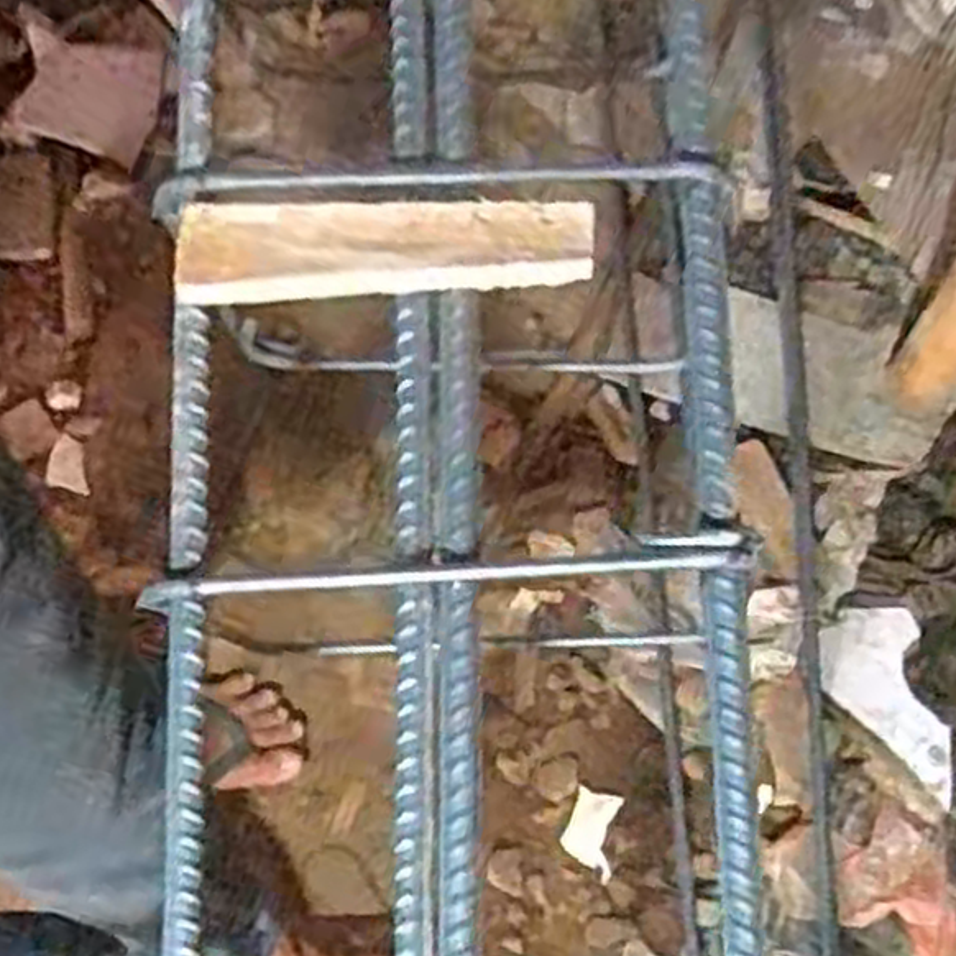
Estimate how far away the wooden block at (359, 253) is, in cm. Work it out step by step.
Endpoints: (175, 253), (596, 248)
Physical span: about 14.8 cm
Apparent span = sqrt((596 - 175)^2 + (253 - 248)^2) = 421 px
Focal length: about 1240 px
Depth = focal length * physical span / apparent span = 1240 * 14.8 / 421 = 43.6 cm
